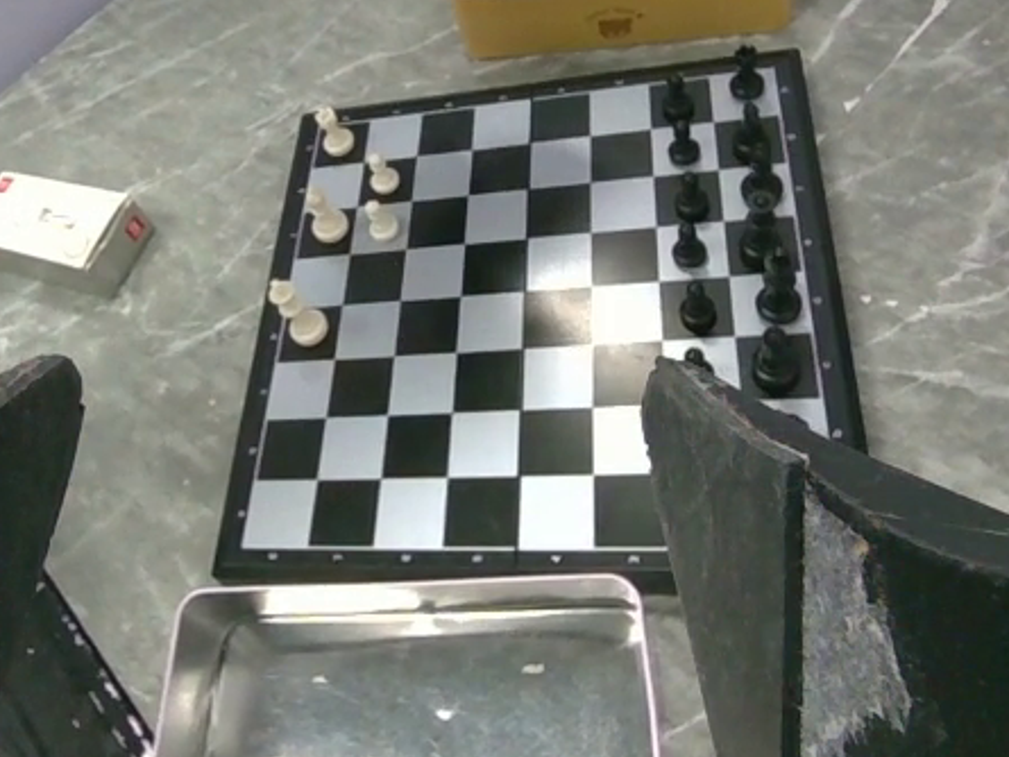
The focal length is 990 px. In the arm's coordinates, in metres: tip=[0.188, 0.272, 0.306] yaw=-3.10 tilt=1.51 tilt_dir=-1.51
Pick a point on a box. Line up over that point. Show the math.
Box: at (617, 7)
Going straight down, the gripper lands at: (603, 744)
Gap right in the picture ≈ 0.055 m
Gap up in the picture ≈ 0.363 m
Picture right, in the arm's axes = (cos(yaw), sin(yaw)) = (cos(-3.10), sin(-3.10)) = (-0.999, -0.042)
Picture up, in the arm's axes = (-sin(yaw), cos(yaw)) = (0.042, -0.999)
Move = gap right · picture right + gap up · picture up = 0.055 · (-0.999, -0.042) + 0.363 · (0.042, -0.999) = (-0.040, -0.365) m
Goal = tip + move = (0.188, 0.272) + (-0.040, -0.365) = (0.148, -0.093) m
Distance to move = √((-0.040)² + (-0.365)²) = 0.367 m
Already lined up (within 0.02 m)? 0.367 ≥ 0.02, so no
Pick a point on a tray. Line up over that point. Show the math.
Tray: at (413, 717)
Going straight down, the gripper lands at: (603, 744)
Gap right in the picture ≈ -0.076 m
Gap up in the picture ≈ 0.014 m
Picture right, in the arm's axes = (cos(yaw), sin(yaw)) = (cos(-3.10), sin(-3.10)) = (-0.999, -0.042)
Picture up, in the arm's axes = (-sin(yaw), cos(yaw)) = (0.042, -0.999)
Move = gap right · picture right + gap up · picture up = -0.076 · (-0.999, -0.042) + 0.014 · (0.042, -0.999) = (0.077, -0.011) m
Goal = tip + move = (0.188, 0.272) + (0.077, -0.011) = (0.265, 0.261) m
Distance to move = √(0.077² + (-0.011)²) = 0.078 m
Already lined up (within 0.02 m)? 0.078 ≥ 0.02, so no
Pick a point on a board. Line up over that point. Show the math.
Board: at (506, 336)
Going straight down, the gripper lands at: (603, 744)
Gap right in the picture ≈ -0.024 m
Gap up in the picture ≈ 0.177 m
Picture right, in the arm's axes = (cos(yaw), sin(yaw)) = (cos(-3.10), sin(-3.10)) = (-0.999, -0.042)
Picture up, in the arm's axes = (-sin(yaw), cos(yaw)) = (0.042, -0.999)
Move = gap right · picture right + gap up · picture up = -0.024 · (-0.999, -0.042) + 0.177 · (0.042, -0.999) = (0.031, -0.176) m
Goal = tip + move = (0.188, 0.272) + (0.031, -0.176) = (0.219, 0.096) m
Distance to move = √(0.031² + (-0.176)²) = 0.179 m
Already lined up (within 0.02 m)? 0.179 ≥ 0.02, so no
